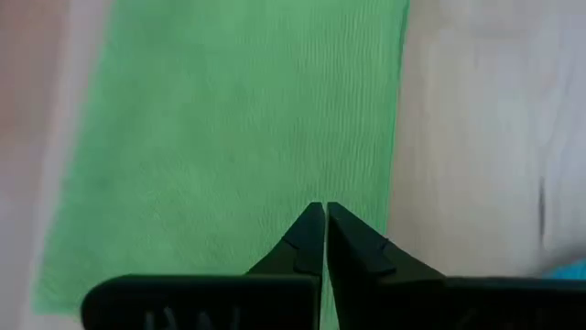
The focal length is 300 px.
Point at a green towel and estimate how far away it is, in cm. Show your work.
Position in the image: (241, 106)
Edge pixels: (74, 156), (391, 156)
Size in the image = 391 - 74 = 317 px
True size ~ 16.5 cm
Depth = focal length * true size / size in the image = 300 * 16.5 / 317 = 15.6 cm
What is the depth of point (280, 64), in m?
0.16
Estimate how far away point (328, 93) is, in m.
0.15
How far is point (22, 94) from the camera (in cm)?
16.3
